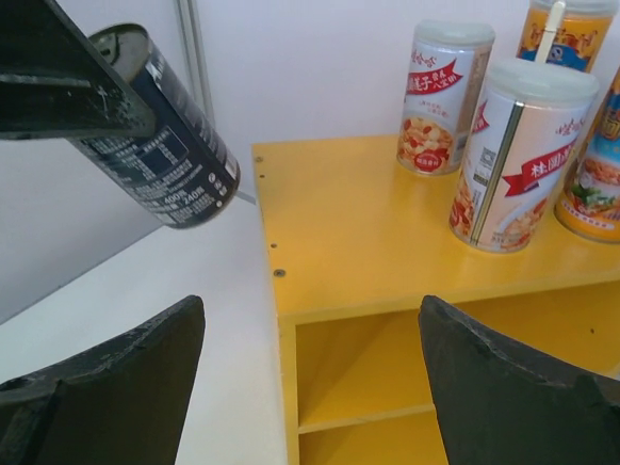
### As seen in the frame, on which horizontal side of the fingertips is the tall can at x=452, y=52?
Right.

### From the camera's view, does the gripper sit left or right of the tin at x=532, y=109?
Left.

